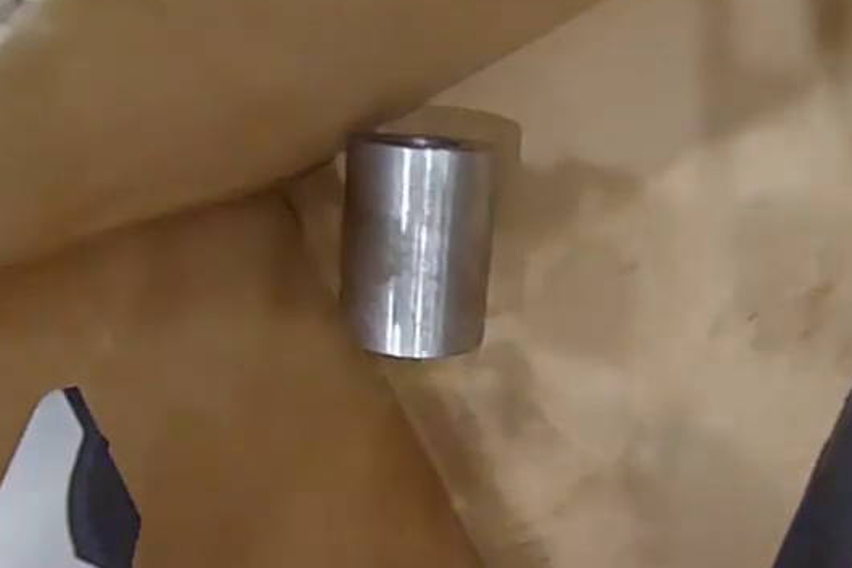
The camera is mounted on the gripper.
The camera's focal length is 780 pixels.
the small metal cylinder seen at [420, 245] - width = 4 cm
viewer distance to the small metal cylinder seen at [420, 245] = 20 cm
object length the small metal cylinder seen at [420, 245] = 6 cm
